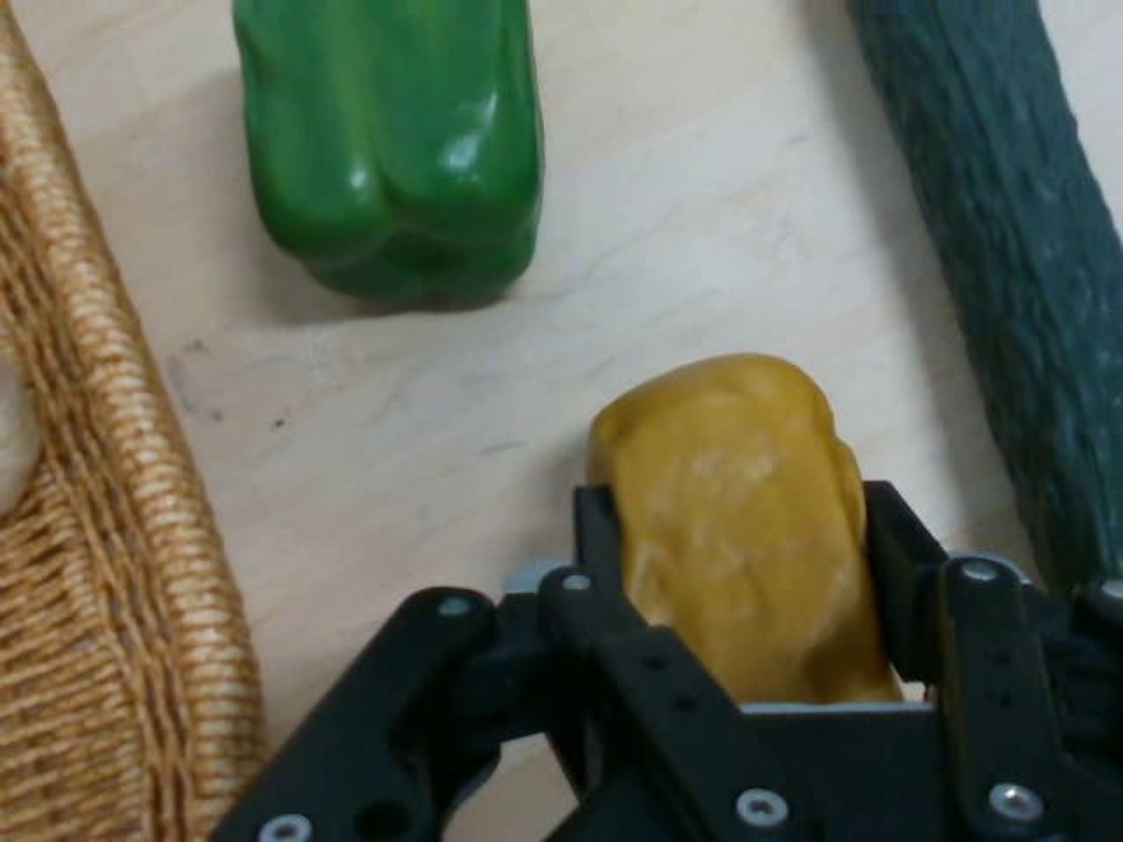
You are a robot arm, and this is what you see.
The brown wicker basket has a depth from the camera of 22.8 centimeters.
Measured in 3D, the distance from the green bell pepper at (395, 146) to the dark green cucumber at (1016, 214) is 12.7 centimeters.
